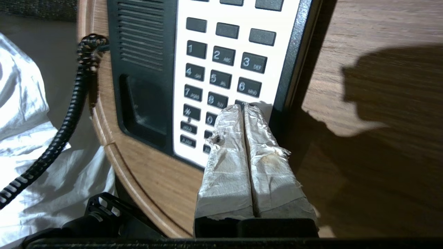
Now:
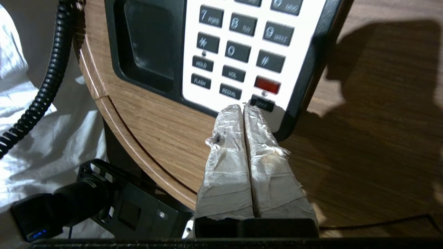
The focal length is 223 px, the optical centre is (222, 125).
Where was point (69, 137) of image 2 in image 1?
[80, 170]
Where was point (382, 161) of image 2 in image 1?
[350, 211]
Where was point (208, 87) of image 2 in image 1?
[194, 146]
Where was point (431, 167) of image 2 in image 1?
[392, 219]
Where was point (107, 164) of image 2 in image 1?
[114, 198]
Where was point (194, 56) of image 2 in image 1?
[182, 122]
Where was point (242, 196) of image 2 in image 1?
on the gripper
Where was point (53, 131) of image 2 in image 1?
[67, 165]
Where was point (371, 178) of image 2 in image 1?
[343, 227]
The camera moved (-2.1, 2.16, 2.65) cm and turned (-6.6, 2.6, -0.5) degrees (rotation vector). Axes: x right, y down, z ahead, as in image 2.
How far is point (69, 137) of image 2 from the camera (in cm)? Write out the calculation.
Match in image 1: (80, 170)
Lens distortion: small
With the camera's turn undone = (80, 170) rotated by (6.6, -2.6, 0.5) degrees = (68, 143)
Parallax in y = 143 - 137 = 6 px, too small to triangulate
Estimated depth ≈ 59.4 cm
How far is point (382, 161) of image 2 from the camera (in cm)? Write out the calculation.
Match in image 1: (350, 211)
Lens distortion: small
With the camera's turn undone = (350, 211) rotated by (6.6, -2.6, 0.5) degrees = (332, 182)
Parallax in x = 332 - 382 = -50 px
Pixels from centre = 332 - 222 = 110 px
Depth = (focal length × move right - pixels from centre × move ahead) / parallax = (223 × (-2.1) - 110 × 2.65) / (-50) = (-468.3 - 291.5) / (-50) = -759.8 / (-50) = 15.2 cm
